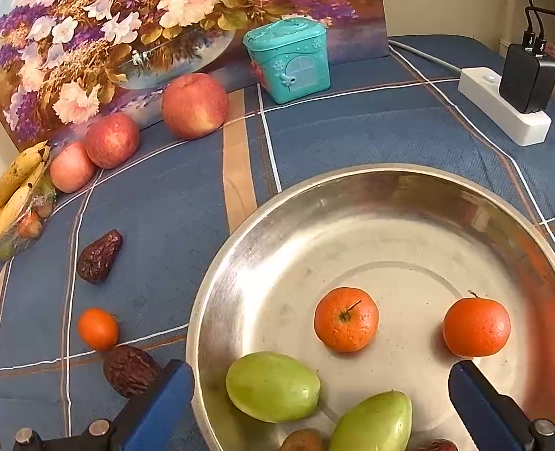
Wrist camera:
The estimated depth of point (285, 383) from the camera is 0.14 m.
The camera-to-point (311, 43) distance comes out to 0.29 m.
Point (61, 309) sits 0.26 m from the camera.
